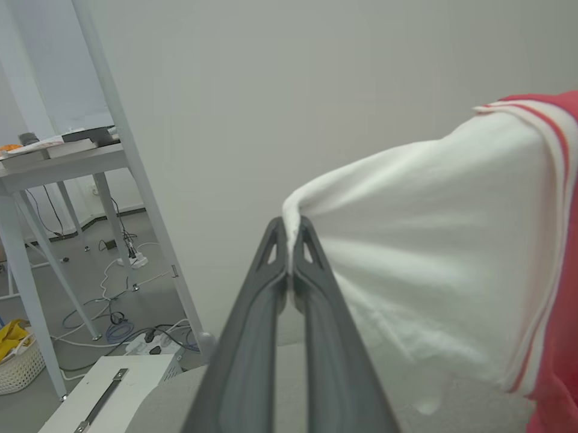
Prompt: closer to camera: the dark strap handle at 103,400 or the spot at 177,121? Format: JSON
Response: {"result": "spot at 177,121"}

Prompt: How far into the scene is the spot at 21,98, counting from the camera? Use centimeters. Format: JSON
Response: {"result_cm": 210.5}

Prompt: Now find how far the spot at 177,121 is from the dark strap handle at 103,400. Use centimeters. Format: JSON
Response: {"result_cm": 72.2}

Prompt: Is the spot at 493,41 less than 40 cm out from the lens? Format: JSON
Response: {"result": false}

